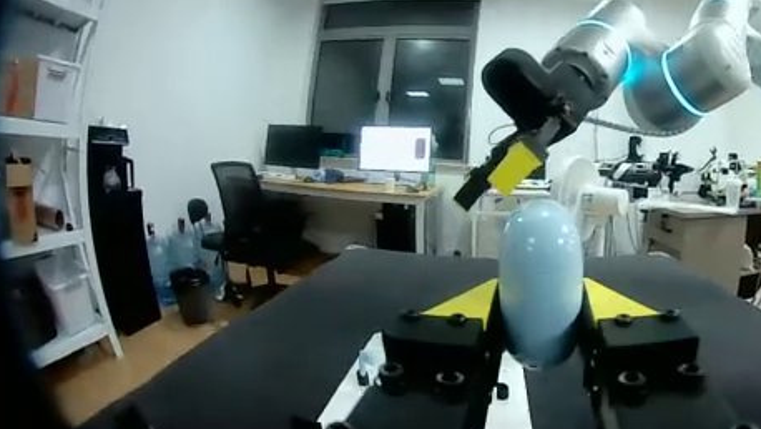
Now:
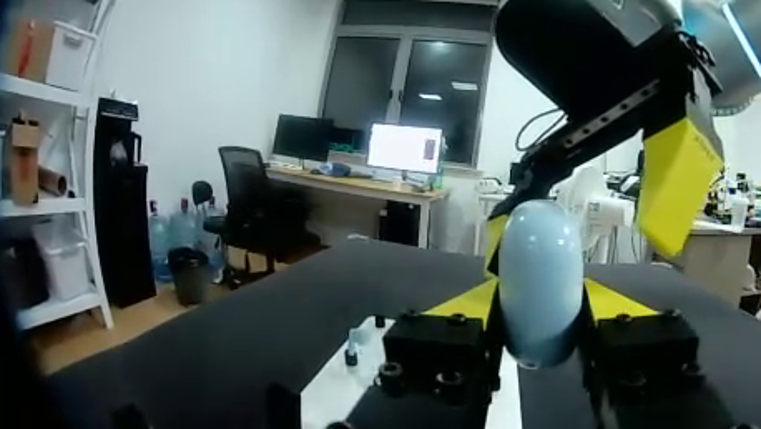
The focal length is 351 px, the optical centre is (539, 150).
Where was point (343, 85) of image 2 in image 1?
[329, 90]
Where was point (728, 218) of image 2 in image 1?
[722, 199]
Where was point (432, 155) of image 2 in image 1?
[424, 153]
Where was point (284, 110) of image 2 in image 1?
[273, 120]
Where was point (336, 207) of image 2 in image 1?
[332, 213]
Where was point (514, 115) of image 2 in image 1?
hidden
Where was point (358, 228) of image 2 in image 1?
[355, 234]
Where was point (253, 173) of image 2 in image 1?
[247, 187]
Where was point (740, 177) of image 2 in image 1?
[732, 157]
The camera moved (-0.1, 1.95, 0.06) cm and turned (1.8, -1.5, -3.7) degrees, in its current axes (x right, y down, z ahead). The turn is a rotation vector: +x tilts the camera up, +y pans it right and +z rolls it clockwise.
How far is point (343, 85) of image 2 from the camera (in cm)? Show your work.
Match in image 1: (329, 90)
Lens distortion: too large to triangulate
Estimated depth ≈ 283.3 cm
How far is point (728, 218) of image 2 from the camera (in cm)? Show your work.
Match in image 1: (722, 199)
Lens distortion: too large to triangulate
Estimated depth ≈ 158.0 cm
